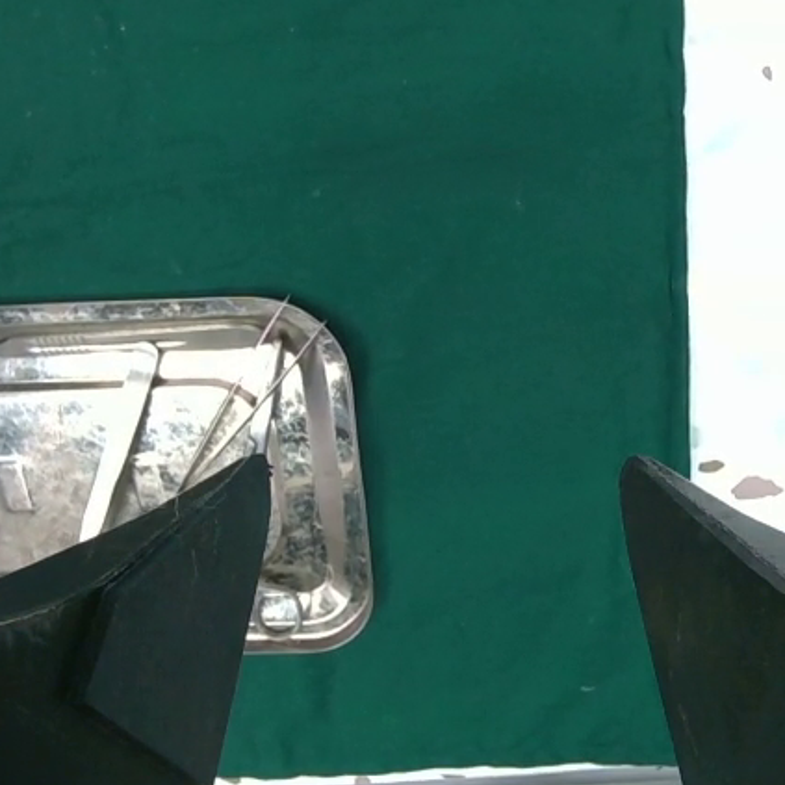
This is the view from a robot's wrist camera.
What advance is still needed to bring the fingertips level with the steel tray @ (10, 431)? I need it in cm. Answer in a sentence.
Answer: In the gripper's forward direction, the gap from the tips to the steel tray @ (10, 431) measures 9.6cm.
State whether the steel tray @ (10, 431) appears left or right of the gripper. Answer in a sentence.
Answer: The lateral correction needed for the steel tray @ (10, 431) is to the left.
